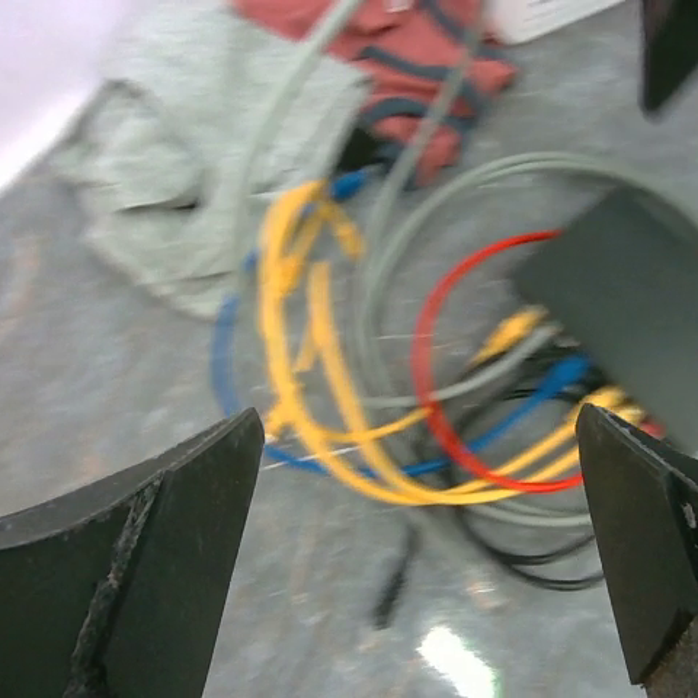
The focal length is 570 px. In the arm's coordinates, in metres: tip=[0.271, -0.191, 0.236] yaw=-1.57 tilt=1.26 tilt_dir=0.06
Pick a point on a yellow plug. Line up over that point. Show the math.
Yellow plug: at (518, 326)
Where the gripper would land: (478, 504)
Gap right in the picture ≈ 0.029 m
Gap up in the picture ≈ 0.113 m
Picture right, in the arm's axes = (cos(yaw), sin(yaw)) = (cos(-1.57), sin(-1.57)) = (0.001, -1.000)
Picture up, in the arm's axes = (-sin(yaw), cos(yaw)) = (1.000, 0.001)
Move = gap right * picture right + gap up * picture up = 0.029 * (0.001, -1.000) + 0.113 * (1.000, 0.001) = (0.113, -0.029) m
New position = tip + move = (0.271, -0.191) + (0.113, -0.029) = (0.384, -0.220) m
Distance to move = sqrt(0.113^2 + (-0.029)^2) = 0.117 m
Lined up already (within 0.02 m)? 0.117 >= 0.02, so no
